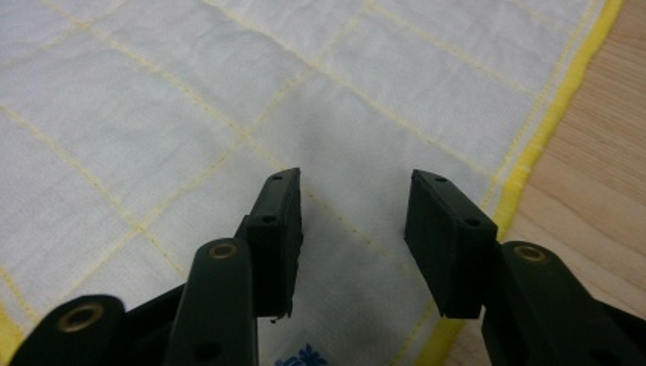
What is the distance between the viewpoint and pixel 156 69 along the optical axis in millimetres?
139

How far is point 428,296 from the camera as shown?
4.07 inches

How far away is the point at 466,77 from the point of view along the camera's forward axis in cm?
14.2

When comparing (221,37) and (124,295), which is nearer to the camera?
(124,295)

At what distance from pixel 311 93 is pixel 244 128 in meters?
0.031

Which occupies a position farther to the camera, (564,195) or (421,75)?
(421,75)

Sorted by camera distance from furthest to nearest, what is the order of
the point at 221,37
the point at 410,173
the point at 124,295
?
the point at 221,37, the point at 410,173, the point at 124,295

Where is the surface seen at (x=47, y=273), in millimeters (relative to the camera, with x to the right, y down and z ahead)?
(-86, 29, 104)

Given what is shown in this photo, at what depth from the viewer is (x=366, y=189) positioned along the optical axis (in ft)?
0.388

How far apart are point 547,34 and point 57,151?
21.5 centimetres

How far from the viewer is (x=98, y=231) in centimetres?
11.0

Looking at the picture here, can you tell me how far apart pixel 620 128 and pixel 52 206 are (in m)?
0.216

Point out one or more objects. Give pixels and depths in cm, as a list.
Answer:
- cloth (230, 92): 13.4 cm

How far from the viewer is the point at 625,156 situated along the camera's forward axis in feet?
0.415

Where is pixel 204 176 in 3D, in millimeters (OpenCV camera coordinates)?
(-42, -2, 119)

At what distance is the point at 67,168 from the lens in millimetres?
120

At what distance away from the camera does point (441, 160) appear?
0.124 meters

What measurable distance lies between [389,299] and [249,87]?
96 millimetres
